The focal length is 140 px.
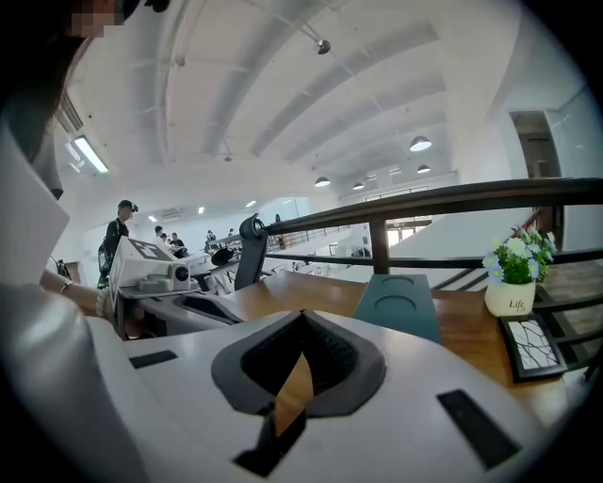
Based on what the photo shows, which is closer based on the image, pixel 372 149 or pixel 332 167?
pixel 372 149

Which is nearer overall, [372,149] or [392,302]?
[392,302]

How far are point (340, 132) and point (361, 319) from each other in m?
4.641

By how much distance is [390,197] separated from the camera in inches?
16.54

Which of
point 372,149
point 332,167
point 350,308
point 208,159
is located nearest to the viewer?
point 350,308

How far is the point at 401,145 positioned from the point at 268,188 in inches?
190.63

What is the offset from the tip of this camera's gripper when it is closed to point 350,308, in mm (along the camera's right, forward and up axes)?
(143, 260, -135)

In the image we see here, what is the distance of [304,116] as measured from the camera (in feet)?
9.327

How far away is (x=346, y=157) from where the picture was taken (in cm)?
457.5

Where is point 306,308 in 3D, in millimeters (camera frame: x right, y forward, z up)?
(14, 414, -207)

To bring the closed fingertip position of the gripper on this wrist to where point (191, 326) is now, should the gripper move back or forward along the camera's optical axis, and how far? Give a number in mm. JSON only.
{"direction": "back", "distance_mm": 21}

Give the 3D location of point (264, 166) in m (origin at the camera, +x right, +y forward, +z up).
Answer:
(-1.322, 4.569, 2.594)

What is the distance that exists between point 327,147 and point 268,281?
4.775 m

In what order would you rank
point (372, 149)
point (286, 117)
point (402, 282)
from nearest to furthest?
point (402, 282) < point (286, 117) < point (372, 149)

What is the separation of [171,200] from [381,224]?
529.3 centimetres

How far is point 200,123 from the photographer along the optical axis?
2.153 m

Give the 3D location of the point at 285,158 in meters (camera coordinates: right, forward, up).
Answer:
(-0.572, 4.620, 2.890)

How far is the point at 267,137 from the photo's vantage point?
3413 mm

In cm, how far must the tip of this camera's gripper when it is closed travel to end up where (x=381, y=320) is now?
19.6

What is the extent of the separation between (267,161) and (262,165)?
227mm

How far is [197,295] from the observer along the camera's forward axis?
136 mm

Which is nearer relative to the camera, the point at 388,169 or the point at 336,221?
the point at 336,221

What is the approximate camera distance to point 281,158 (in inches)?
177.84

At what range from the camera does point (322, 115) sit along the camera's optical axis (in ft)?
9.314

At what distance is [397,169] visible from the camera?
4.434 meters

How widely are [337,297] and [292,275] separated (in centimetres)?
32.8

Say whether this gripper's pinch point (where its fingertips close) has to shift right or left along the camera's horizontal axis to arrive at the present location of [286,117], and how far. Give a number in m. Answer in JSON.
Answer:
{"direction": "left", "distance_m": 0.364}
